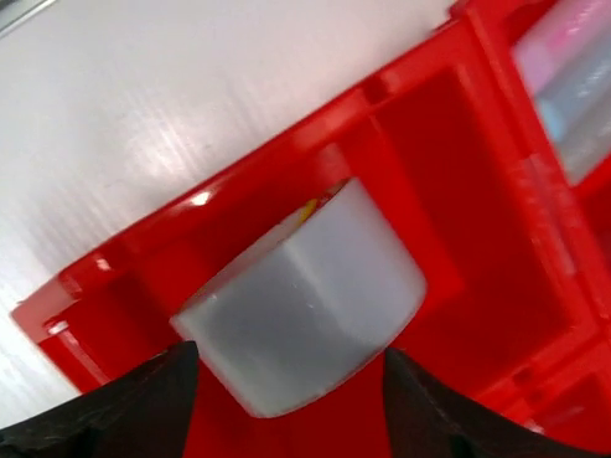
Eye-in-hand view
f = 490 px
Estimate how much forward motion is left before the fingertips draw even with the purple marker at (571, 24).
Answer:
Still 14.9 centimetres.
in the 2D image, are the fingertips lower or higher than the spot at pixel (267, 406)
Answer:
In the 2D image, the fingertips appear higher than the spot at pixel (267, 406).
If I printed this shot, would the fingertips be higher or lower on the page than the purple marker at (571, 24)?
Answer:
The fingertips are lower in the shot.
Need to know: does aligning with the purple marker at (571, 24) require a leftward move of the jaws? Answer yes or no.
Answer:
no
